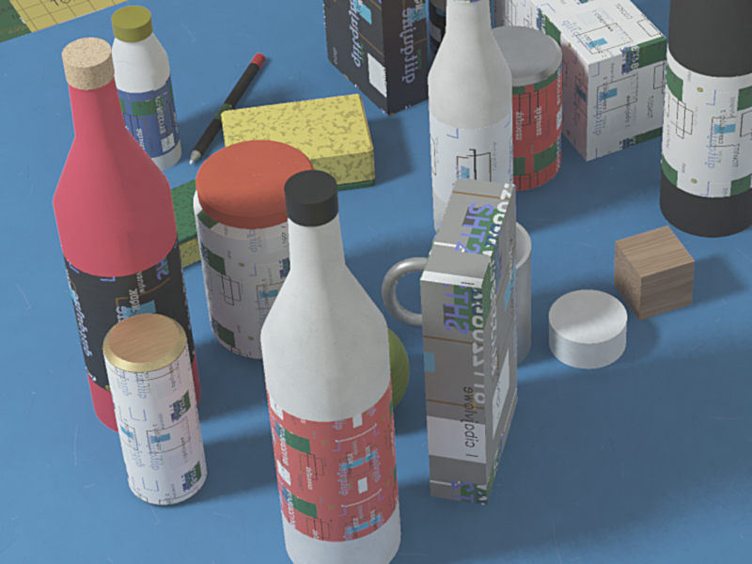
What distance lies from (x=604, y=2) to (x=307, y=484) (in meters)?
0.534

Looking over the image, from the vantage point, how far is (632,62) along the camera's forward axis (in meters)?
1.625

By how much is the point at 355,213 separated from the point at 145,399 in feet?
1.105

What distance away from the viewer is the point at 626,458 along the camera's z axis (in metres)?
1.441

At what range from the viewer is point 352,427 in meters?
1.280

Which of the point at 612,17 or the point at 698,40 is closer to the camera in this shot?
the point at 698,40

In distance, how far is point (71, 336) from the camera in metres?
1.555

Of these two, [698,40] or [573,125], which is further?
[573,125]

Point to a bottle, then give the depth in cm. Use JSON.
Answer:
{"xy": [329, 394], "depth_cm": 125.7}

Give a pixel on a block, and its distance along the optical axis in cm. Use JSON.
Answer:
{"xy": [653, 273], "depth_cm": 151.2}

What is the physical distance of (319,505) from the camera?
132.6 centimetres

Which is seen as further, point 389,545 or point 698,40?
point 698,40

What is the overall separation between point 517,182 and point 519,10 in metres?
0.153

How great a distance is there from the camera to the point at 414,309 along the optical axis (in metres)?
1.558

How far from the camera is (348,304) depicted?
1.240 metres

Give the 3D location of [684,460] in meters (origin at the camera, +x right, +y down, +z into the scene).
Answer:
(0.208, 0.120, 1.437)

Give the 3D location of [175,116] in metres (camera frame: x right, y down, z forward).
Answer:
(-0.157, -0.130, 1.675)

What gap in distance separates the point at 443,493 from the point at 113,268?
0.265 meters

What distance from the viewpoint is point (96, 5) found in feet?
10.762
